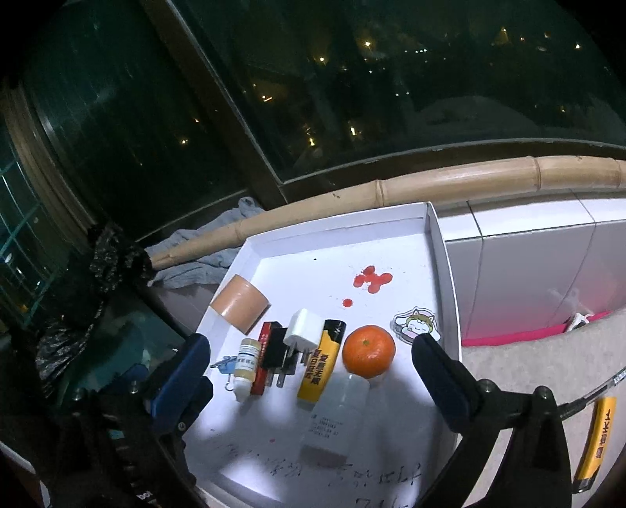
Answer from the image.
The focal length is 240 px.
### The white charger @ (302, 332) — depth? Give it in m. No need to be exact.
approximately 0.19 m

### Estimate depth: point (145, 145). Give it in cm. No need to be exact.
approximately 41 cm

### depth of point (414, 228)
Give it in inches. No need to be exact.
approximately 10 in

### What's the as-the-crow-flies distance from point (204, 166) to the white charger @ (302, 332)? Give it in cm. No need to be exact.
approximately 40 cm

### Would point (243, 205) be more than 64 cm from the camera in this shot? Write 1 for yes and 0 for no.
0

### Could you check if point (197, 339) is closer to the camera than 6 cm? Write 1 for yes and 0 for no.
0

